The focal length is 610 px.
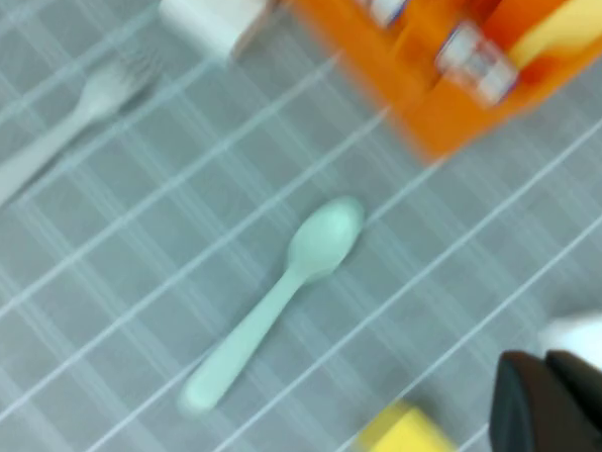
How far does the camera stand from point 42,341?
0.36 m

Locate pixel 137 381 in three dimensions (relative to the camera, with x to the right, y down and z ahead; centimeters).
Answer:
(-9.6, 9.2, 36.2)

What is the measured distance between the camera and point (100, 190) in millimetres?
374

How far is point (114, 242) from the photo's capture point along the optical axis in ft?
1.22

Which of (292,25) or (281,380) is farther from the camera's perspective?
(292,25)

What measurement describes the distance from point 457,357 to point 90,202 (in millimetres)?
245

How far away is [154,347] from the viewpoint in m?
0.36

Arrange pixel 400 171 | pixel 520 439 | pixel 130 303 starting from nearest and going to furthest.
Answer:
pixel 520 439 → pixel 130 303 → pixel 400 171

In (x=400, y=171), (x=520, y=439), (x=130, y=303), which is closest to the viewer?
(x=520, y=439)

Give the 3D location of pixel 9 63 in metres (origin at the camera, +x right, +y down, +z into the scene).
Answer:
(-0.179, -0.100, 0.379)

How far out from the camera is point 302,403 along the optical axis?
36.9cm

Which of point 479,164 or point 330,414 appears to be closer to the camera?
point 330,414

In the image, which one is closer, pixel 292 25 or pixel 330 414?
pixel 330 414

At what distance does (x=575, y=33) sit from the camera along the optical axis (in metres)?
0.28

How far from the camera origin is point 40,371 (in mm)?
357

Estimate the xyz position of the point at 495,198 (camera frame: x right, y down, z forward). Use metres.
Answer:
(0.126, -0.018, 0.401)

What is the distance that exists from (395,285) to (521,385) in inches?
11.22

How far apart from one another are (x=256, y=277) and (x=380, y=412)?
11.1 cm

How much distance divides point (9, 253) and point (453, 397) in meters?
0.28

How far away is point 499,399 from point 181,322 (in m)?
0.28

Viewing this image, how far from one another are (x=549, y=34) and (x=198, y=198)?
213 millimetres

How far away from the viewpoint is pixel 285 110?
0.39 metres

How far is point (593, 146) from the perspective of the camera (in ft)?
1.36
